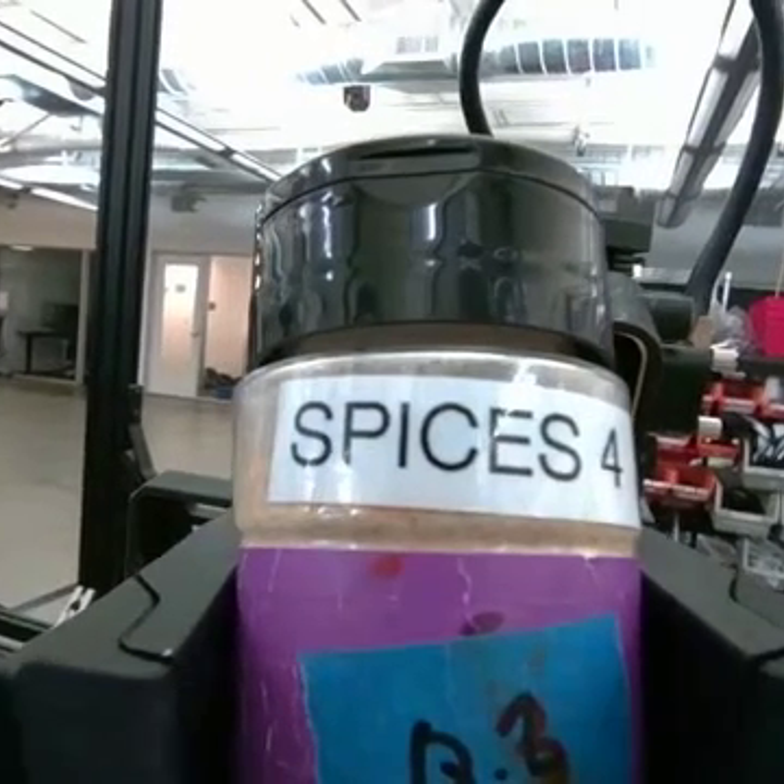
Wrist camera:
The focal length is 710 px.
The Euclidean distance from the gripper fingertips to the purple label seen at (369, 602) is 49 mm.
